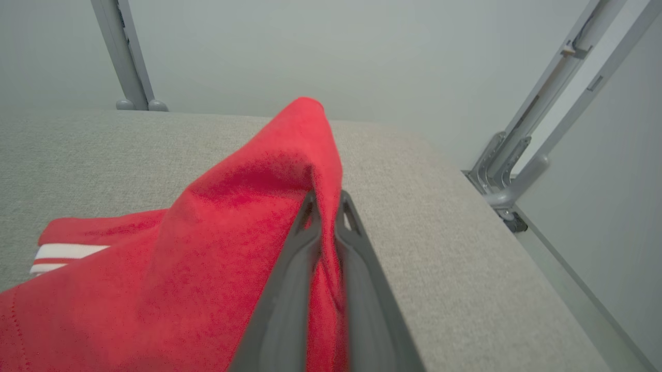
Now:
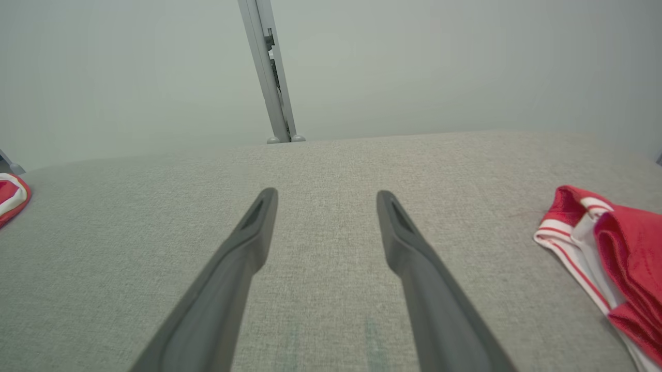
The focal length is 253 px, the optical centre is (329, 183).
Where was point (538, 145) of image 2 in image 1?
[362, 140]
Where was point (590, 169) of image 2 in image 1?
[391, 165]
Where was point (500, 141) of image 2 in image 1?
[333, 133]
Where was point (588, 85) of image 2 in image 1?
[435, 89]
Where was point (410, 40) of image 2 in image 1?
[281, 14]
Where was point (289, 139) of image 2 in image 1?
[145, 104]
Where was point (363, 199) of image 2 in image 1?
[160, 186]
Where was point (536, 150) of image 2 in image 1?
[357, 145]
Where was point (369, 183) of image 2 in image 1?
[176, 168]
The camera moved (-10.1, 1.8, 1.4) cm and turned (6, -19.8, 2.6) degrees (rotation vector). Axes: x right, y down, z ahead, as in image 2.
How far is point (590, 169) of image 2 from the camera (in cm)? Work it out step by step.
Same point in image 1: (391, 165)
Lens distortion: too large to triangulate
Depth by eye ≈ 26.0 cm
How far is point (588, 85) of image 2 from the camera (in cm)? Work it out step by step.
Same point in image 1: (435, 89)
Lens distortion: too large to triangulate
Depth by eye ≈ 52.8 cm
